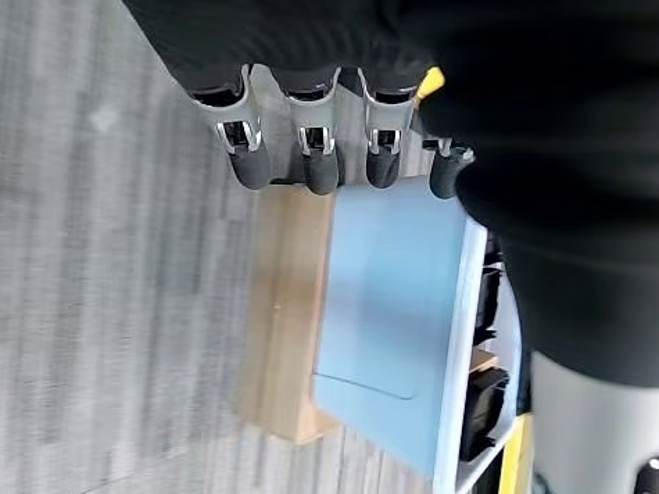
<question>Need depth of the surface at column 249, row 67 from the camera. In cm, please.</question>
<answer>Depth: 12.3 cm.</answer>
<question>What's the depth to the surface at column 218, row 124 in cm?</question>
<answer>Depth: 13.9 cm.</answer>
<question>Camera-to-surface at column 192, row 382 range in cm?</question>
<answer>70.7 cm.</answer>
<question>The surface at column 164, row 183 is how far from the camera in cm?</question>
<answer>65.5 cm.</answer>
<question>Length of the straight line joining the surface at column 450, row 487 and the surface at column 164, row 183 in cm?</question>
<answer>I'd say 58.1 cm.</answer>
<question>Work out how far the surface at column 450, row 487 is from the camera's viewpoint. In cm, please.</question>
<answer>54.2 cm or so.</answer>
